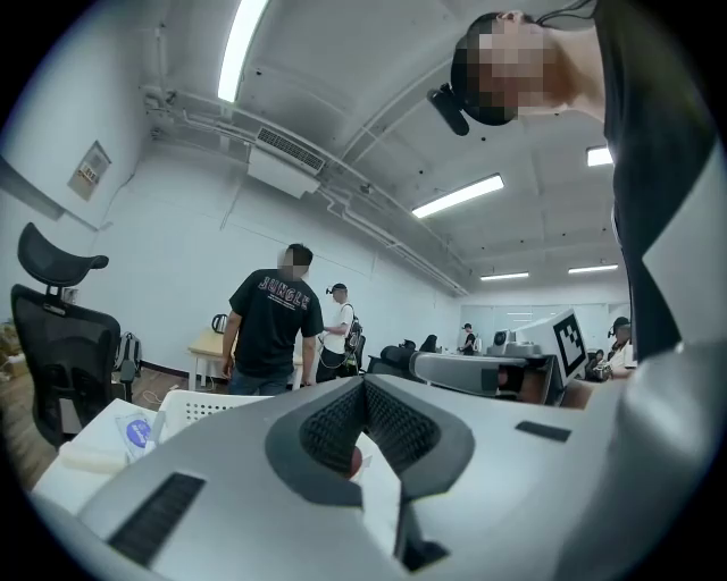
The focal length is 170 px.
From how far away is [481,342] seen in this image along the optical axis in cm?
440.3

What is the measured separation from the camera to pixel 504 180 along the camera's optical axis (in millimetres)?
2070

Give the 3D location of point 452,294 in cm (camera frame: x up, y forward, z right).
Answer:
(-13.1, 565.9, 314.0)

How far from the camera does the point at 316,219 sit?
2774 millimetres

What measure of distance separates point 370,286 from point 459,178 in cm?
254.9

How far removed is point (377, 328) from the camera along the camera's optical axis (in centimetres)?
346.9

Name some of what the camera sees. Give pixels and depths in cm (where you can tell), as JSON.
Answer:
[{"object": "basket", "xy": [205, 403]}, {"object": "table", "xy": [209, 344], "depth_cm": 114.0}]

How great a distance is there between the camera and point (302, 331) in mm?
1024

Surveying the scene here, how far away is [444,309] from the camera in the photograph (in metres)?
5.212

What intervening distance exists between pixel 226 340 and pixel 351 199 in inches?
103.34

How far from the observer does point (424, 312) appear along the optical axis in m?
4.491

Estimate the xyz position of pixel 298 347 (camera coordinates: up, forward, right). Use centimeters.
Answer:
(-83.3, 234.0, -95.3)

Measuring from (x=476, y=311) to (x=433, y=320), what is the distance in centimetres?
159.9

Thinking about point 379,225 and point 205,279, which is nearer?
point 205,279

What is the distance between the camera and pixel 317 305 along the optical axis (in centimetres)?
105.4

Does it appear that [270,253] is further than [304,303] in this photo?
Yes

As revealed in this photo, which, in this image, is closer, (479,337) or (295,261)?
(295,261)

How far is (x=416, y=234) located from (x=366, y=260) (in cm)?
141.9
